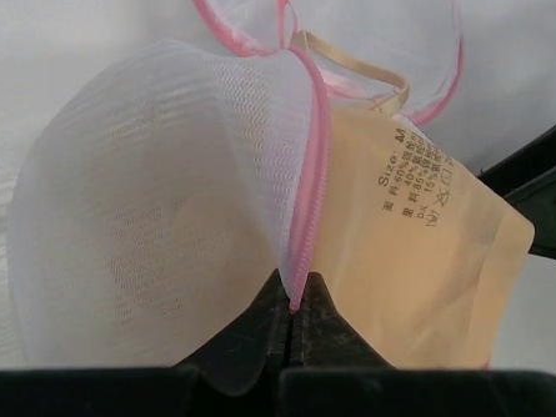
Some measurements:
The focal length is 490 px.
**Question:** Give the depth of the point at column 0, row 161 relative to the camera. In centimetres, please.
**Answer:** 20.9

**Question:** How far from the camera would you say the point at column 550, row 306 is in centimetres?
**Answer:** 32.3

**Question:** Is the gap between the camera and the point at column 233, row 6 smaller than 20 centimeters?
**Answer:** No

